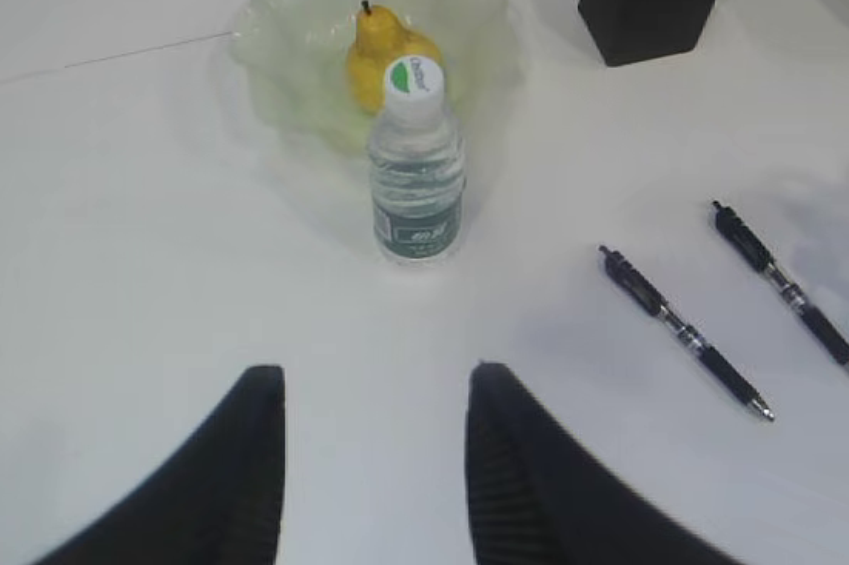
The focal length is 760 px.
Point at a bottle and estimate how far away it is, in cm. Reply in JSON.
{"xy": [416, 143], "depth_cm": 41.0}
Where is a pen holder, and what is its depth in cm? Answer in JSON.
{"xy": [643, 13], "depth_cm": 56.2}
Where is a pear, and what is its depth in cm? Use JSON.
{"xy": [382, 40], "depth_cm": 54.0}
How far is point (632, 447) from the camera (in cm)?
45.8
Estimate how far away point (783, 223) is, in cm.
52.8
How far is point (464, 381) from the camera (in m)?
0.48
